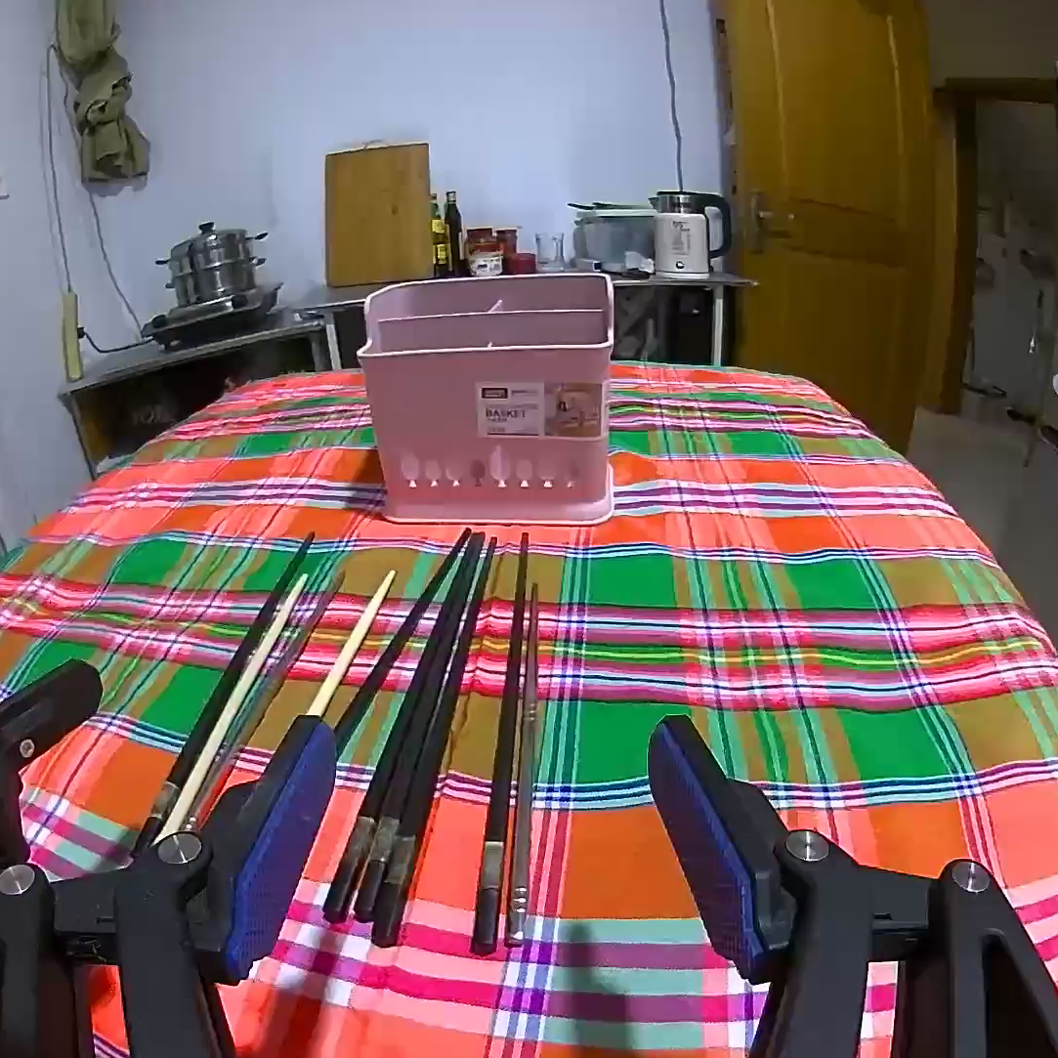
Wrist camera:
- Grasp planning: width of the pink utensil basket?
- 140 mm
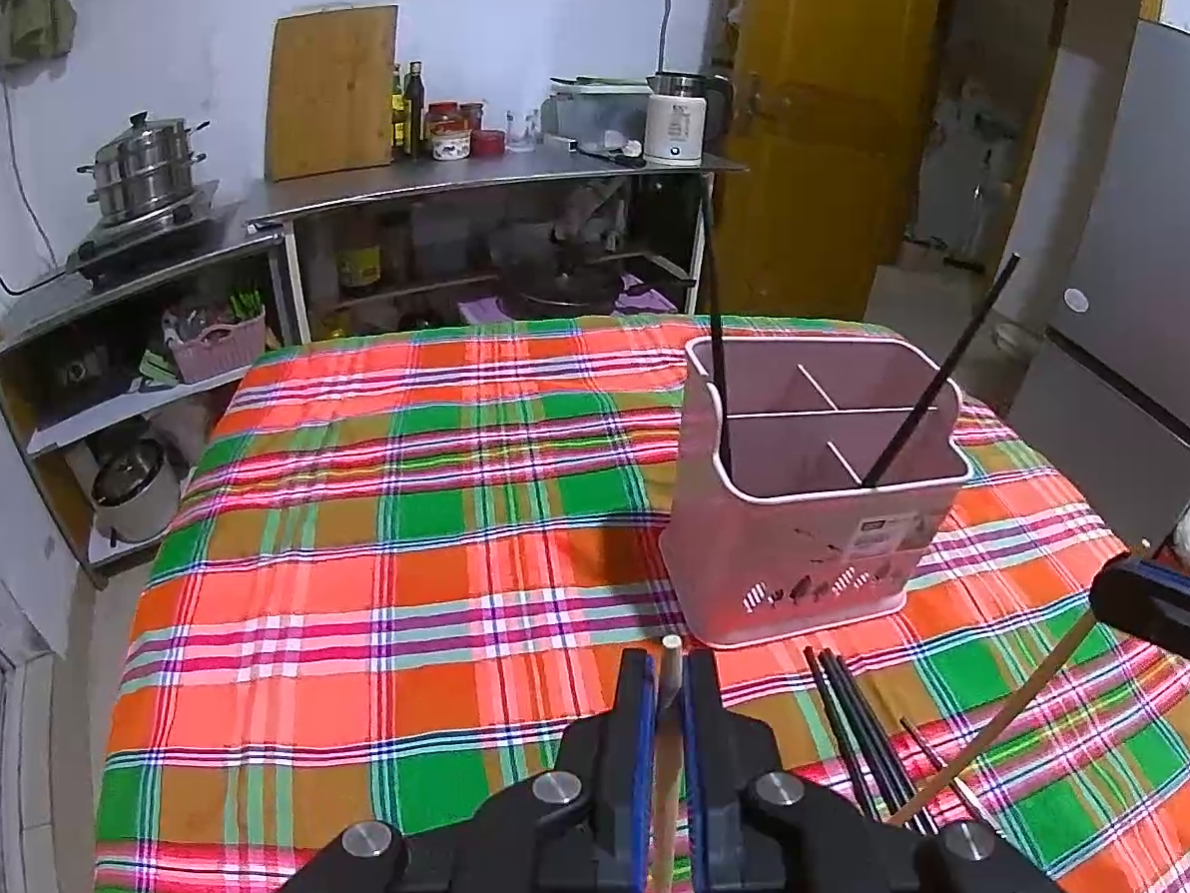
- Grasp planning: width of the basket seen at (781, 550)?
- 155 mm
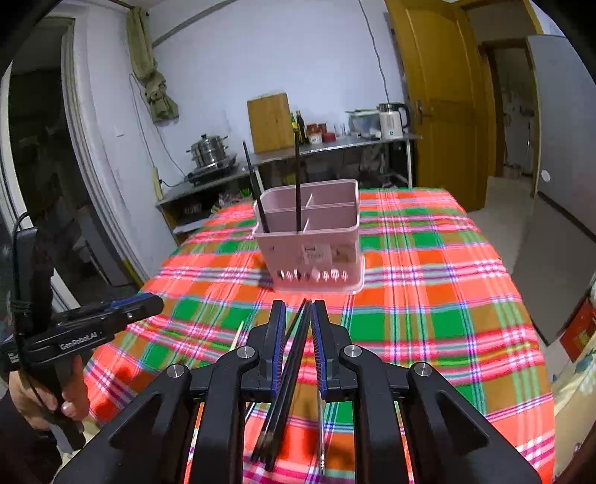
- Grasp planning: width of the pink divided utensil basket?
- 138 mm
